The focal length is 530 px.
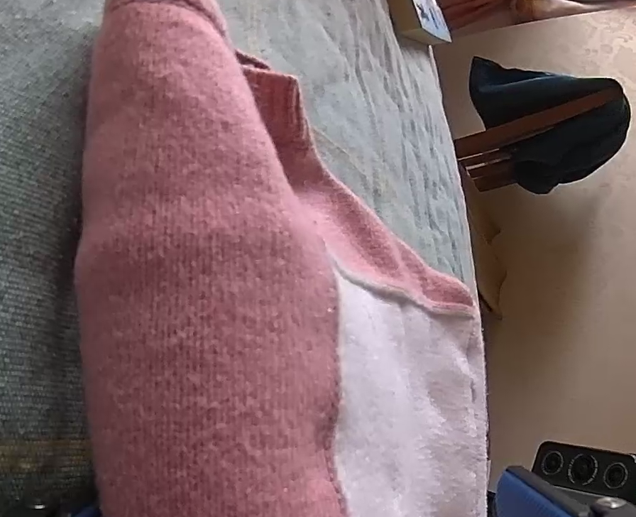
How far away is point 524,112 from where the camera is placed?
3.976ft

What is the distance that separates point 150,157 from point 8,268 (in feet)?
0.134

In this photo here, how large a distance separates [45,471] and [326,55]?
0.289m

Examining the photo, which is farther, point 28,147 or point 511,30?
point 511,30

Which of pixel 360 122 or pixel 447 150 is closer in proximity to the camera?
pixel 360 122

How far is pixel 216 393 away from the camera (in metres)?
0.099

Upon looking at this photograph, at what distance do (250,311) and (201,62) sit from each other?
0.062m

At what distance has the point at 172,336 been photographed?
0.099 m

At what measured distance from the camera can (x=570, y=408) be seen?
1.424 m

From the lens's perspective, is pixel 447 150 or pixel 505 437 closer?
pixel 447 150

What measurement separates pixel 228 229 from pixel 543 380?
5.219 ft

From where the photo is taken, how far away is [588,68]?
1.607 metres

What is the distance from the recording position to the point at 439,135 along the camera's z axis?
2.156 feet

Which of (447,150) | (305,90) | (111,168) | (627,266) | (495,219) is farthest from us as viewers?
(495,219)

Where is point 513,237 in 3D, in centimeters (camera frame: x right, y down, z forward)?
(62.7, -8.1, 163.0)

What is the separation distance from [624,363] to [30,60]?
1.640m

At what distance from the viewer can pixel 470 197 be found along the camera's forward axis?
1398 mm

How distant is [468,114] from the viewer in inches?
66.48

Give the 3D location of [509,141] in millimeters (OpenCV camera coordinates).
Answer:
(475, -306, 1255)

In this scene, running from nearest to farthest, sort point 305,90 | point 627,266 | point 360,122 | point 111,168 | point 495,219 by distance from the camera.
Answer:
point 111,168 → point 305,90 → point 360,122 → point 627,266 → point 495,219

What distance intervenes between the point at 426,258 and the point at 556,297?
4.120ft

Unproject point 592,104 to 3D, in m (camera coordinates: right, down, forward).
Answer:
(0.661, -0.403, 1.139)

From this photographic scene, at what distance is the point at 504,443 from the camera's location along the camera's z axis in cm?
150.2
